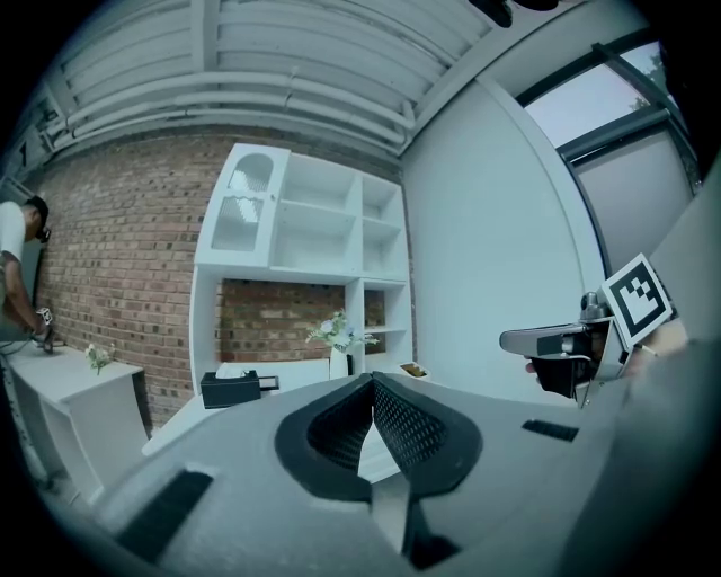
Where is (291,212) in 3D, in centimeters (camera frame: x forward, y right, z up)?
(74.8, -36.0, 37.1)

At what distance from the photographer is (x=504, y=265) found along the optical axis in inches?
28.54

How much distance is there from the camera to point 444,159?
102.5cm

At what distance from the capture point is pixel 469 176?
2.851 feet

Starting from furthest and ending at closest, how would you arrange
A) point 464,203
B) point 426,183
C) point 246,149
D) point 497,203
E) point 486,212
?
point 426,183 → point 464,203 → point 486,212 → point 497,203 → point 246,149

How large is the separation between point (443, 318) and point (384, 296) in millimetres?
415

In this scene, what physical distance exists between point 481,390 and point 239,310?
139.1 cm

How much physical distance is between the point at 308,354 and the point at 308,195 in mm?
949

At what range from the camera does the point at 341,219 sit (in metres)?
0.843

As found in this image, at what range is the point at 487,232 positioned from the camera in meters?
0.804

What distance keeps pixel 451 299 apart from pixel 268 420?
3.687 feet

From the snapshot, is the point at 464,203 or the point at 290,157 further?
the point at 464,203

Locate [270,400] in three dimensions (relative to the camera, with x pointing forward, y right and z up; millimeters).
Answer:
(71, -48, -57)

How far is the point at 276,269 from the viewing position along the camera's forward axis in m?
0.627

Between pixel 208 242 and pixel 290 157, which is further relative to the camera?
pixel 290 157

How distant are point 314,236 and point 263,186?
0.396 metres

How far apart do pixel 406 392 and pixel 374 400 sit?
3.0cm

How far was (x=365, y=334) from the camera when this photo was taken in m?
0.765

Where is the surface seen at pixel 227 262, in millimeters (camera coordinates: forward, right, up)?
(528, -514, 100)

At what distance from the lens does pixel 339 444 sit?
6.8 centimetres

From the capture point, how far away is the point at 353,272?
83.0 centimetres

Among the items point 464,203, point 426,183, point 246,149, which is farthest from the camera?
point 426,183

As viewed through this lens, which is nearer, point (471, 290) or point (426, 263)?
point (471, 290)
